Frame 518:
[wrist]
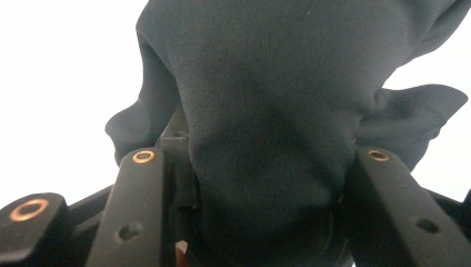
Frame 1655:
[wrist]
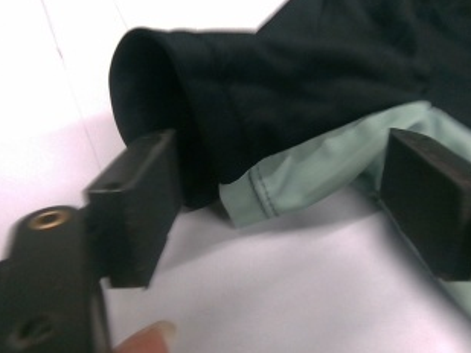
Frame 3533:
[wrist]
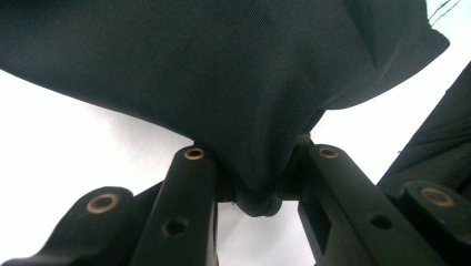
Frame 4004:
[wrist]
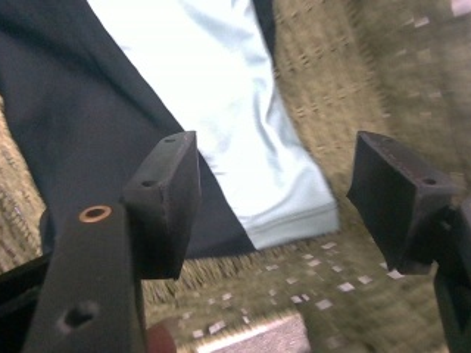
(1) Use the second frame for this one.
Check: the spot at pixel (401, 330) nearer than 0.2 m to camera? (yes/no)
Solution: Yes.
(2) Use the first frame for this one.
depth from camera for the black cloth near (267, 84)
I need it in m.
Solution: 0.070 m.
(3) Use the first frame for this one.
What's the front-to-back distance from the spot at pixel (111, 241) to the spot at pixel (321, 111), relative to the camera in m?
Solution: 0.021 m.
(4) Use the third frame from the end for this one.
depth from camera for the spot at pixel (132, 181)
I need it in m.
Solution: 0.071 m.
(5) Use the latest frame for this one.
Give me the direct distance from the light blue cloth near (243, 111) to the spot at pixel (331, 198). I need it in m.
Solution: 0.081 m.
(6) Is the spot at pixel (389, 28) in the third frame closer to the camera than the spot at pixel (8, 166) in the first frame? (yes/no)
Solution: Yes.
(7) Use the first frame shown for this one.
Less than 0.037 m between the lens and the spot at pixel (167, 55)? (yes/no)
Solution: No.
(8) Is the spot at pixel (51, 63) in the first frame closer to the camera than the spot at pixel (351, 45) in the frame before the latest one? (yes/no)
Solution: No.
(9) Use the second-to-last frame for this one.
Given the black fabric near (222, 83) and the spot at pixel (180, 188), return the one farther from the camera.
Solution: The black fabric near (222, 83).
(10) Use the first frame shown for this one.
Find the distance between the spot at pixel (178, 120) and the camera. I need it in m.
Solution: 0.098 m.
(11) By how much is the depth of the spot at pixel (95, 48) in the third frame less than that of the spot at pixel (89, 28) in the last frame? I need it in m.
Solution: 0.119 m.
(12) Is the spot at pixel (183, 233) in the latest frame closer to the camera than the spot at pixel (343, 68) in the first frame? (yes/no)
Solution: No.
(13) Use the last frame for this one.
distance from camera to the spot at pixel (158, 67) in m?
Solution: 0.197 m.
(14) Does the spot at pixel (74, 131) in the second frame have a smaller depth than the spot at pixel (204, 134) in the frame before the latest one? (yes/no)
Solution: No.
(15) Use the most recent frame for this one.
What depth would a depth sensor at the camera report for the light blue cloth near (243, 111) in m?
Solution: 0.199 m.
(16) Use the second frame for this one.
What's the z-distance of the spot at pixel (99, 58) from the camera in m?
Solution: 0.150 m.
